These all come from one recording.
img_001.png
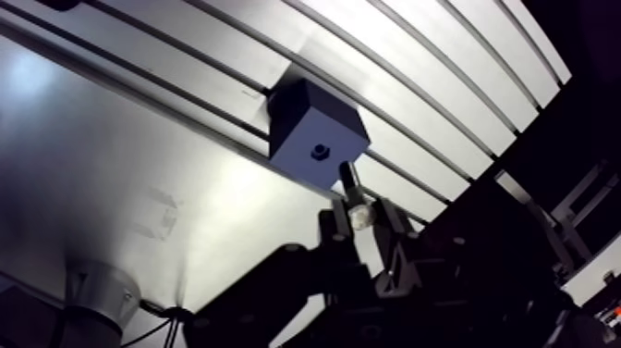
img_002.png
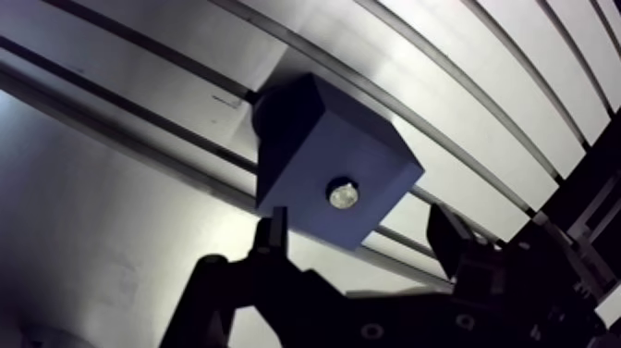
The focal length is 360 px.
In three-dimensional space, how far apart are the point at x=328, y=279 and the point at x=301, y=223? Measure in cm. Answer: 14.3 cm
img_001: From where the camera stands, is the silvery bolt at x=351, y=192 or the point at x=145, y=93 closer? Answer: the silvery bolt at x=351, y=192
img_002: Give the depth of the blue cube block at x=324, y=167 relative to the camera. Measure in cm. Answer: 19.7 cm
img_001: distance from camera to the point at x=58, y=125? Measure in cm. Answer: 37.4 cm
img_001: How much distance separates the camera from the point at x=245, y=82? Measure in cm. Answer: 38.0 cm
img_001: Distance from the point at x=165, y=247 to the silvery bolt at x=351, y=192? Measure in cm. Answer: 41.4 cm
